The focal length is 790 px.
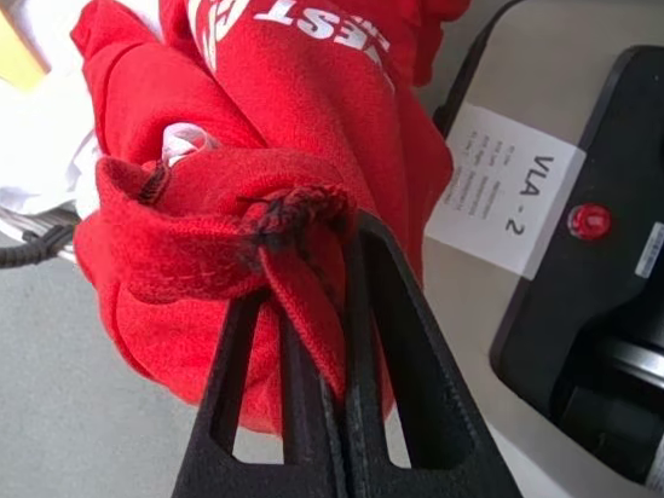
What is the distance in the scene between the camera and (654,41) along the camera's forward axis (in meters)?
0.59

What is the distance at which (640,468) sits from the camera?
60.5 centimetres

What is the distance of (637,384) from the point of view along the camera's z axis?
0.63 metres

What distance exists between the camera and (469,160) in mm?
572

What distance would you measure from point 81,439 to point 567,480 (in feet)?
1.57

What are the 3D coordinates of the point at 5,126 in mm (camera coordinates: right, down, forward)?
(-206, -77, 475)

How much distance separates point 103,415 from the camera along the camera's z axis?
2.603 ft

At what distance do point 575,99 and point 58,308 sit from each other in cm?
52.9

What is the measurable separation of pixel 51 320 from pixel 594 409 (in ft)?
1.71

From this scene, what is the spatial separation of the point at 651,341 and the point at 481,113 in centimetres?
23.0

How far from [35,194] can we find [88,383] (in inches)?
14.48

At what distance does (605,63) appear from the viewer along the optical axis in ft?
1.91

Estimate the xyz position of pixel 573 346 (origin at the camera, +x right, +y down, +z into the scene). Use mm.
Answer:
(172, 71, 591)

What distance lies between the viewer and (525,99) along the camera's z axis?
575mm

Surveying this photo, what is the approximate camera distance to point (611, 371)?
0.64 m

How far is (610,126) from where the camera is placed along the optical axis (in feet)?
1.92

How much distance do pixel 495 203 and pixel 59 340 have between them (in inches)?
18.53

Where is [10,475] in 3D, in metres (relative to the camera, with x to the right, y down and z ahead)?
(-0.337, 0.237, 0.782)
